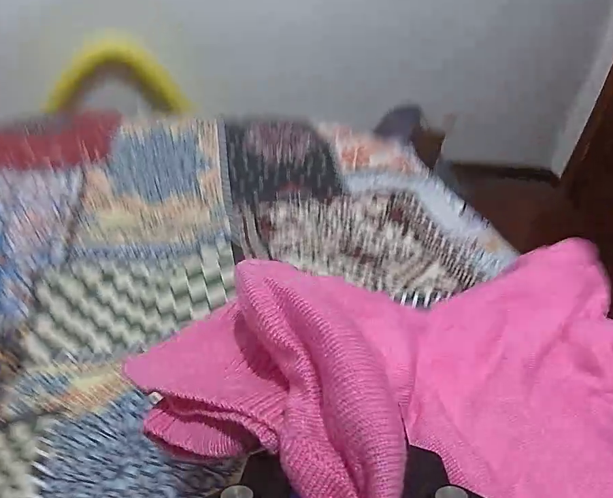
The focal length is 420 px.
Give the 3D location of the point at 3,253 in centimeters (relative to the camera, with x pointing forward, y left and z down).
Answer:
(34.9, 31.1, -0.9)

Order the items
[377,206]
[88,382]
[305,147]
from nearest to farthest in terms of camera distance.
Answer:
[88,382] < [377,206] < [305,147]

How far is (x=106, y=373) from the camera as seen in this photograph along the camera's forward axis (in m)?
0.28

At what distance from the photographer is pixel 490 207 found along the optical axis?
5.477 feet

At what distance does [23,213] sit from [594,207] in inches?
88.47

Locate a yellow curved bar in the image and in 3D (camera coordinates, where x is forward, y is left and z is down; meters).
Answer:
[112,54], at (1.023, 0.560, -0.577)

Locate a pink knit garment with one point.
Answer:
[515,391]

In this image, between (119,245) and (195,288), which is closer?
(195,288)

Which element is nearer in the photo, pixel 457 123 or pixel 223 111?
pixel 223 111

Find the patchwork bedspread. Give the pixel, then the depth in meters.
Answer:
[5,364], 0.290 meters

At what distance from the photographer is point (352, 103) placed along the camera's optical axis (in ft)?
4.75

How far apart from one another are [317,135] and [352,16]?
34.97 inches

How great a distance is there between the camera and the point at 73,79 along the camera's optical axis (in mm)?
1021

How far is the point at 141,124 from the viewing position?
20.54 inches

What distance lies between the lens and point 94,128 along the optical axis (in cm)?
50.6

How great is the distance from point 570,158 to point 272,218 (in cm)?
209.8

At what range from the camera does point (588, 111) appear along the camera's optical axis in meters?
1.74

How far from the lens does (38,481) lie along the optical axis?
0.18 m

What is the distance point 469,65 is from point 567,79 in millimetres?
660

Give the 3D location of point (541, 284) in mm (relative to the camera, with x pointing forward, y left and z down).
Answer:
(171, -108, 13)
